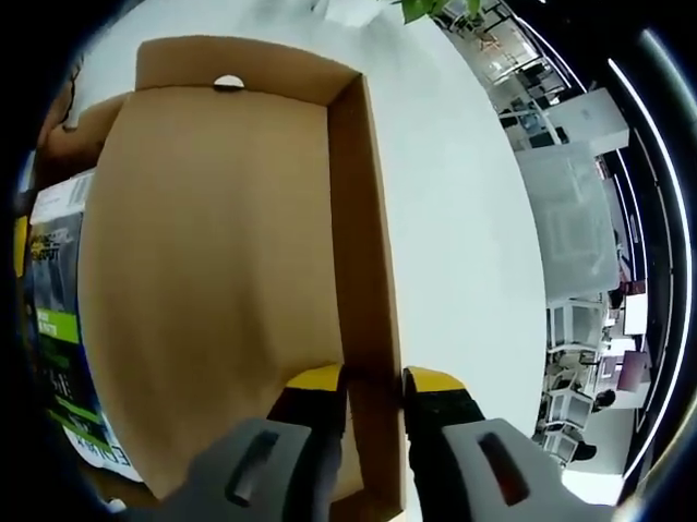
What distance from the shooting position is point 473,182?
328mm

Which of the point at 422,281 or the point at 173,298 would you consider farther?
the point at 422,281

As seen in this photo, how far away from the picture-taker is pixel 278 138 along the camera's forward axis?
0.129 m

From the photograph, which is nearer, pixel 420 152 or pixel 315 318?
pixel 315 318

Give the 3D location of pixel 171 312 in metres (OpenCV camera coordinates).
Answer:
(-0.089, 0.025, 0.087)

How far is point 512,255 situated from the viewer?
358 mm

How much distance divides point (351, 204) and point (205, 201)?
8.1 centimetres

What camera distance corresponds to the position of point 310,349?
0.119m

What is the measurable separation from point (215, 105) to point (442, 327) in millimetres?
309

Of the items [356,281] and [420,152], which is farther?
[420,152]

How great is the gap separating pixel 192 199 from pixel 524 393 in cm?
65.5

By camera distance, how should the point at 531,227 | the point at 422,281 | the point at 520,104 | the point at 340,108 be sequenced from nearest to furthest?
the point at 340,108
the point at 422,281
the point at 531,227
the point at 520,104

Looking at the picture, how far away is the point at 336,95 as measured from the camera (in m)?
0.137

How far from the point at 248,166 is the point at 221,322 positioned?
87 mm

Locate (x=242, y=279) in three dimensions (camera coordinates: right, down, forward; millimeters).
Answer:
(-54, 9, 109)

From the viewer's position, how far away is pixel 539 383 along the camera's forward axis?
40.7cm

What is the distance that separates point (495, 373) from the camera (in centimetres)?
29.8

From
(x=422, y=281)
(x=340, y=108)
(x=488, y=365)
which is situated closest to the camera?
(x=340, y=108)

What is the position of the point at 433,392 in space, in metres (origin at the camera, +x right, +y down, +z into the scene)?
(0.032, 0.052, 0.075)

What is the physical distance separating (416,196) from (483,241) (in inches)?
5.80

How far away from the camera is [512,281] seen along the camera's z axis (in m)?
0.346

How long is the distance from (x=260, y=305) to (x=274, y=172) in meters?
0.077

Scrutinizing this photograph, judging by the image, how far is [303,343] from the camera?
118 mm
